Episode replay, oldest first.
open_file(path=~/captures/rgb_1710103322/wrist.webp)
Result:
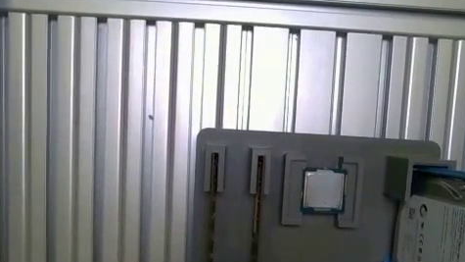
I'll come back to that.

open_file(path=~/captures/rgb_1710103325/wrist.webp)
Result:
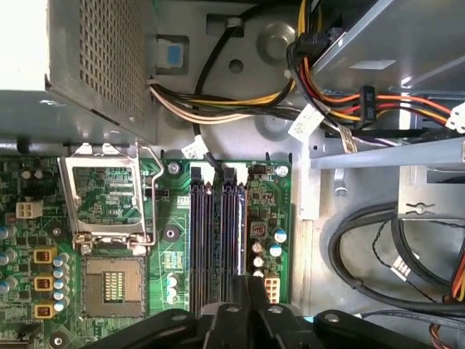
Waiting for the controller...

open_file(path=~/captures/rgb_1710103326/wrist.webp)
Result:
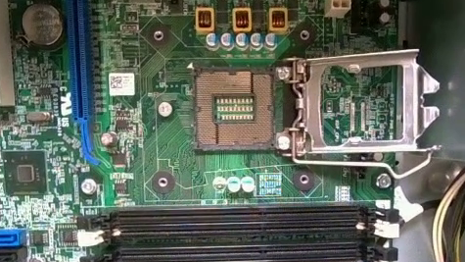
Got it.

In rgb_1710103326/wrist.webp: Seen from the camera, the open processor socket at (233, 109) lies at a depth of twenty centimetres.
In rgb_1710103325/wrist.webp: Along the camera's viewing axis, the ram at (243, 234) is twenty centimetres out.
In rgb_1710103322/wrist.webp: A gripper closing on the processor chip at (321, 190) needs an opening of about three centimetres.
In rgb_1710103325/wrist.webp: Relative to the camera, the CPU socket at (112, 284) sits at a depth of twenty-two centimetres.
